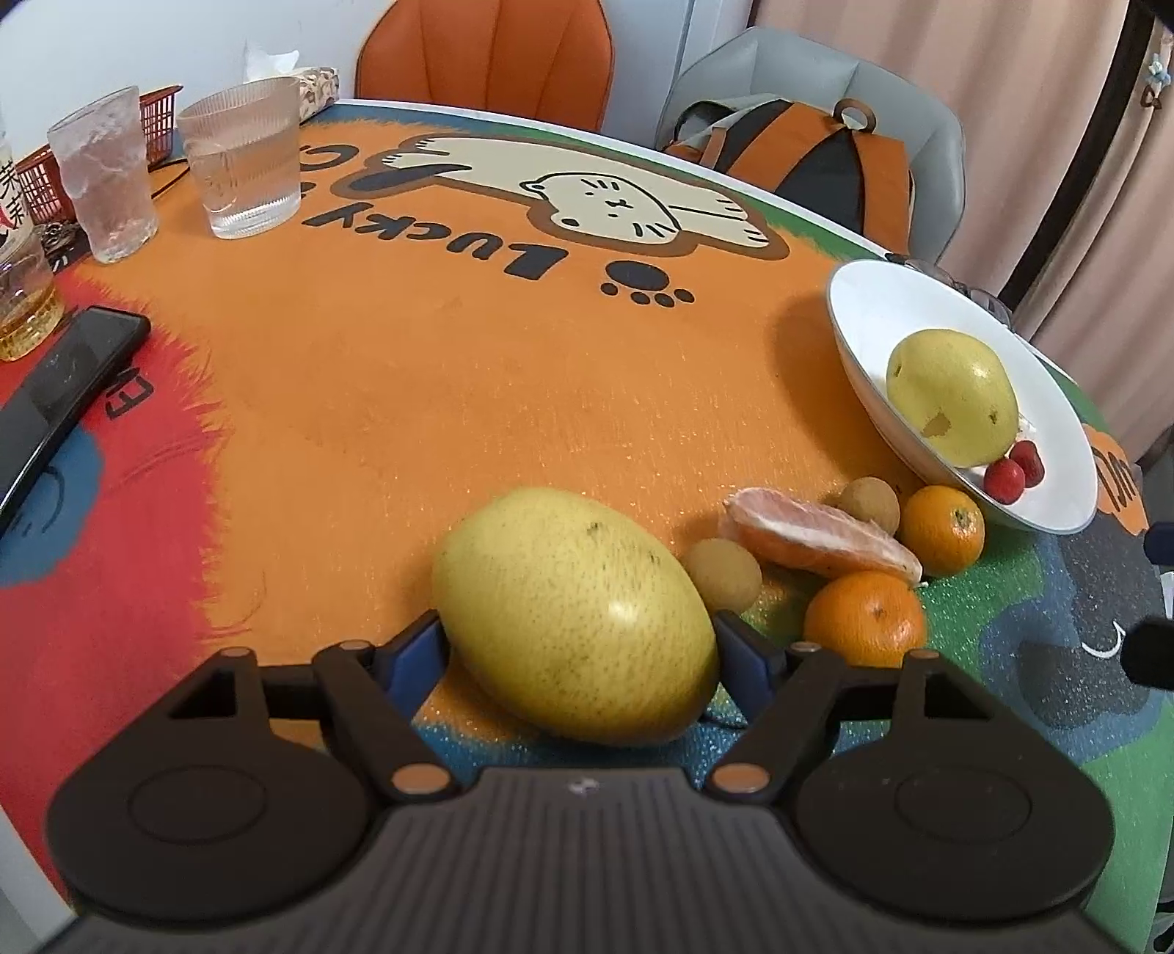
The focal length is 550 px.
Is the measured width of the yellow pomelo above 1.2in?
A) Yes B) No
Answer: A)
To bring the yellow pomelo to the pear, is the motion to the right or to the left in the image?
A) left B) right
Answer: B)
Up or down in the image: which way must the pear move to reach the yellow pomelo?
A) down B) up
Answer: A)
Thinking about the pear, would the yellow pomelo need to go farther away from the camera or closer to the camera to end up in the same spot?
A) closer B) farther
Answer: B)
